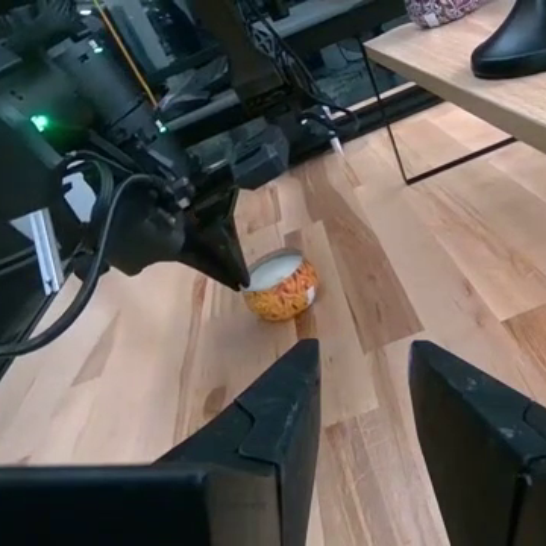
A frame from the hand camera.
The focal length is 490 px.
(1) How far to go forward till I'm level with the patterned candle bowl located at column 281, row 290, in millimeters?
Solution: That'd be 262 mm.
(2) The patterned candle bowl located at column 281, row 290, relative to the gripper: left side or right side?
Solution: That's left.
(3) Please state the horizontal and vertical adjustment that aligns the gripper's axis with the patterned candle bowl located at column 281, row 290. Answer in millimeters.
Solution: Move 47 mm to the left and 91 mm down.
